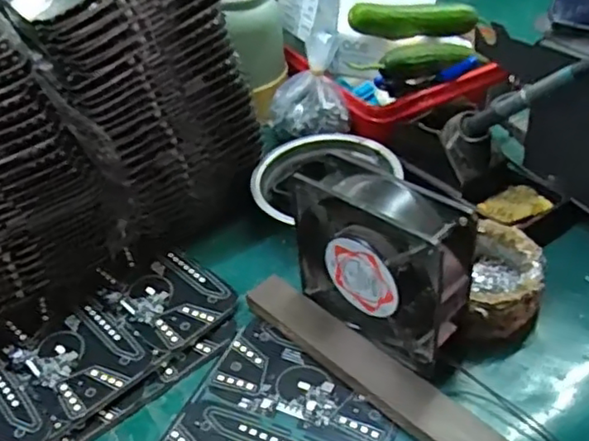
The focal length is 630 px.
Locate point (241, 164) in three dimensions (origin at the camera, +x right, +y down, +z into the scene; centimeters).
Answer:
(-4.6, -4.9, 55.3)

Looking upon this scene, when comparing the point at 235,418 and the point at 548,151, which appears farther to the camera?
the point at 548,151

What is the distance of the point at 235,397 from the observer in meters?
0.426

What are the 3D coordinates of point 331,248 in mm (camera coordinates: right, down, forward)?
(25, 19, 425)

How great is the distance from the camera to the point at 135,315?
0.486 m

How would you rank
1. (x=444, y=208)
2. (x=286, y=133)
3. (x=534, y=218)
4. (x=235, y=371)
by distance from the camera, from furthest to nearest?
(x=286, y=133) → (x=534, y=218) → (x=235, y=371) → (x=444, y=208)

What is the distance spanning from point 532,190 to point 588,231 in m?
0.054

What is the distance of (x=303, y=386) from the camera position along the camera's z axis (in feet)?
1.400

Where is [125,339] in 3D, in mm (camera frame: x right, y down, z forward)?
(-127, 90, 471)

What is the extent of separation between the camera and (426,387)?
40.7 cm

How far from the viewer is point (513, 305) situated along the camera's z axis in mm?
422

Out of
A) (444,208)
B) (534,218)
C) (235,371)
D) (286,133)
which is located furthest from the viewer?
(286,133)

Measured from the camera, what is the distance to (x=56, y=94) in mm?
450

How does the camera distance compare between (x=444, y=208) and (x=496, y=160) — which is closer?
(x=444, y=208)

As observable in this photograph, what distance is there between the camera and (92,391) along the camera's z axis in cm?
43.4

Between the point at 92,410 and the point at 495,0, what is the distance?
0.845 meters

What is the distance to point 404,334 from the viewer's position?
41.2 centimetres

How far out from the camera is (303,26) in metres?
0.655

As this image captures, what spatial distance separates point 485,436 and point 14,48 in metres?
0.389

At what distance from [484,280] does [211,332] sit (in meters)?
0.205

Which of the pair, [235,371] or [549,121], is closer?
[235,371]

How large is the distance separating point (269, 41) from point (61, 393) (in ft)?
1.330

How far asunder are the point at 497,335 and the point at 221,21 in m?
0.311
